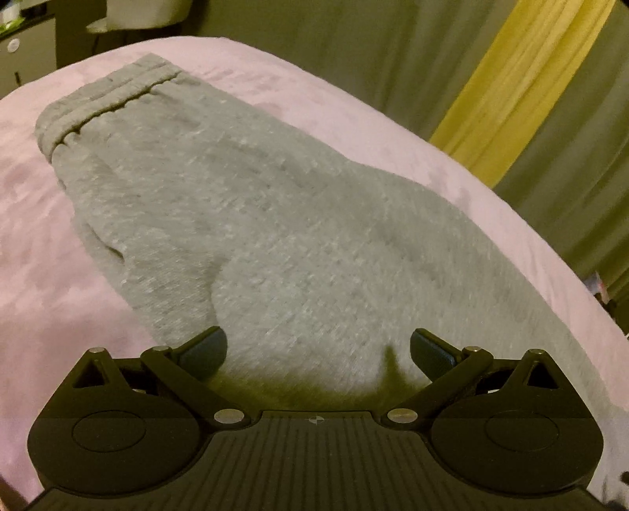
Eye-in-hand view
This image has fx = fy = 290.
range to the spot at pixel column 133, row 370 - 8.0 cm
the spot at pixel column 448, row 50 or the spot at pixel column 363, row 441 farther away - the spot at pixel column 448, row 50
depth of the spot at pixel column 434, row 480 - 4.1 cm
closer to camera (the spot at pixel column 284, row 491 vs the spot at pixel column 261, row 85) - the spot at pixel column 284, row 491
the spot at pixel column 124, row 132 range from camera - 17.0 cm
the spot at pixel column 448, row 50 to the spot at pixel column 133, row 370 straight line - 121.5 cm
